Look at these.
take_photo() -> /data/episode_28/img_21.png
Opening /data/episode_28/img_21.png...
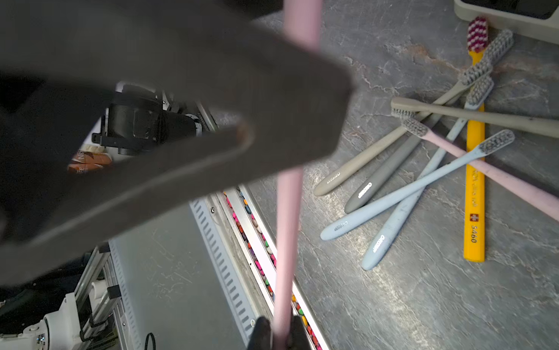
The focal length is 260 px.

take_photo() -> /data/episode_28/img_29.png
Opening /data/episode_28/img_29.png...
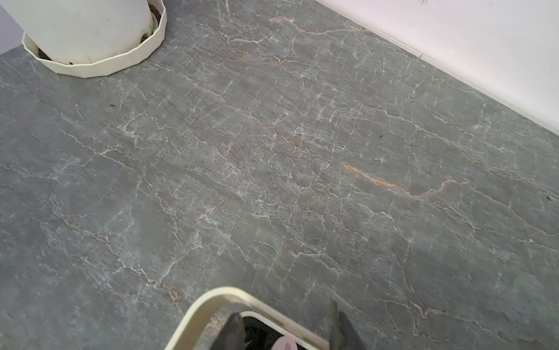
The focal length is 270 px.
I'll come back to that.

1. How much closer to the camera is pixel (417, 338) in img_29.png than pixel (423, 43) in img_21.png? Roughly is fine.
46 millimetres
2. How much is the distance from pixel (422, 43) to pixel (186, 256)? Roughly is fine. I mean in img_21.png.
444 millimetres
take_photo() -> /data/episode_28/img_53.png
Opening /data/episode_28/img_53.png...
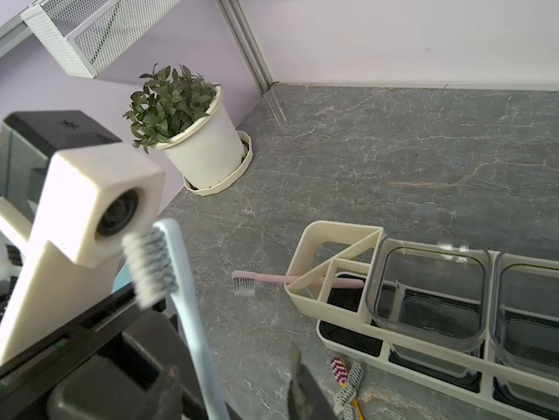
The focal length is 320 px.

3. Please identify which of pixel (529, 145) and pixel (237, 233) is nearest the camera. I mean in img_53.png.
pixel (529, 145)
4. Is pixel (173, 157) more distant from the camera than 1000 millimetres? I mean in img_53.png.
no
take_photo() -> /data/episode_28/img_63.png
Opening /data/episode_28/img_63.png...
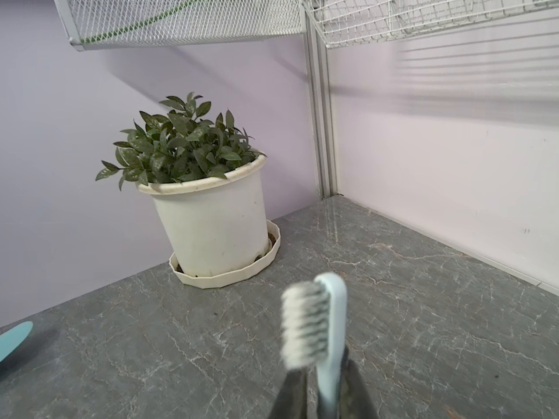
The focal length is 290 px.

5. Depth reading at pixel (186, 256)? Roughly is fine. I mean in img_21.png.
455 millimetres
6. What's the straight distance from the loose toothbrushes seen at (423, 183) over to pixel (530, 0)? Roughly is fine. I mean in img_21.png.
136 millimetres
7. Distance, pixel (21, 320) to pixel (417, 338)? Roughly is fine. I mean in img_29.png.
291 millimetres
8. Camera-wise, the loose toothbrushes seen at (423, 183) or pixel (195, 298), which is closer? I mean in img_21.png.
the loose toothbrushes seen at (423, 183)
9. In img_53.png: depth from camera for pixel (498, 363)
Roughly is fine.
229 millimetres
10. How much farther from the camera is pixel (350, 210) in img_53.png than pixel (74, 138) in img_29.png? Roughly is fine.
196 millimetres
